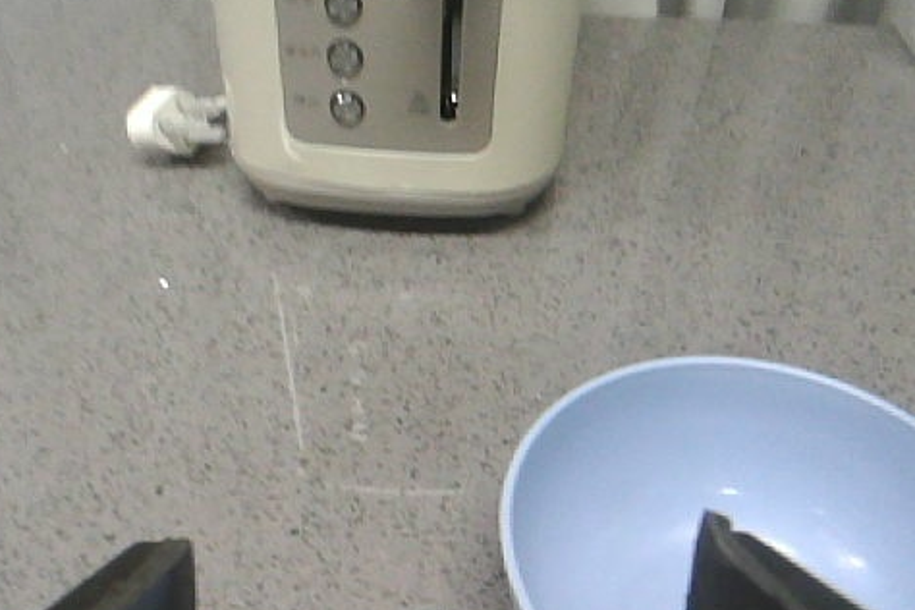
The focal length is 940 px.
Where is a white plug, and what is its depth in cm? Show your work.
Location: (172, 120)
Opposite edges: (170, 153), (184, 90)
Apparent size = √((184 − 170)² + (153 − 90)²) = 65 px
Real size ≈ 3.0 cm
Depth = focal length × real size / apparent size = 940 × 3.0 / 65 = 43.4 cm
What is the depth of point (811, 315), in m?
0.39
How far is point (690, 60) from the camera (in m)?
0.56
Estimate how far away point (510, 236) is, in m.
0.42
